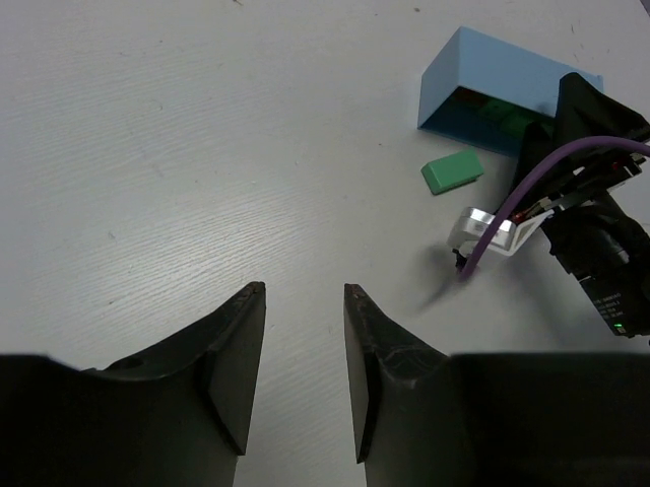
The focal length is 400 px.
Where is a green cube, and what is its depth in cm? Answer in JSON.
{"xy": [452, 171], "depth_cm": 38.6}
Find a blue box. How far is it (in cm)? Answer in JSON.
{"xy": [485, 86], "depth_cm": 35.4}
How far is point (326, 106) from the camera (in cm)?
38.9
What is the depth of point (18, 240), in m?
0.29
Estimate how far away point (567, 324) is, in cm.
40.6
